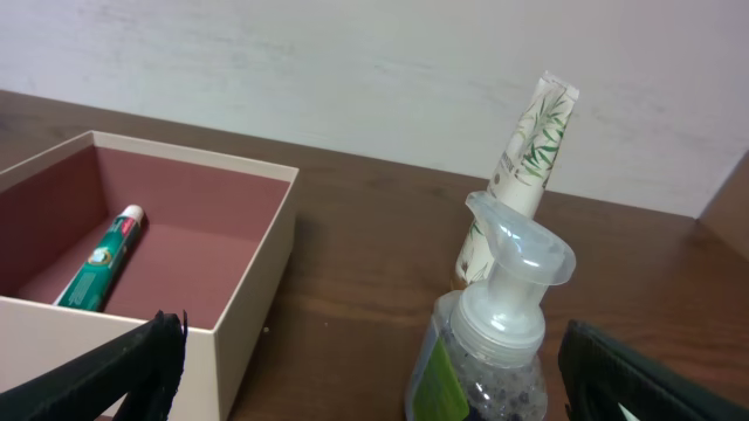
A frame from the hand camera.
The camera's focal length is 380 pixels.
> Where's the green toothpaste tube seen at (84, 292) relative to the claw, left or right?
left
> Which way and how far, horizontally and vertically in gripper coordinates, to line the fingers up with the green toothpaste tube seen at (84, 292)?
21.2 centimeters left, 10.0 centimeters down
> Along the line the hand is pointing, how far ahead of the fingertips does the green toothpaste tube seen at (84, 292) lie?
15.3 centimeters
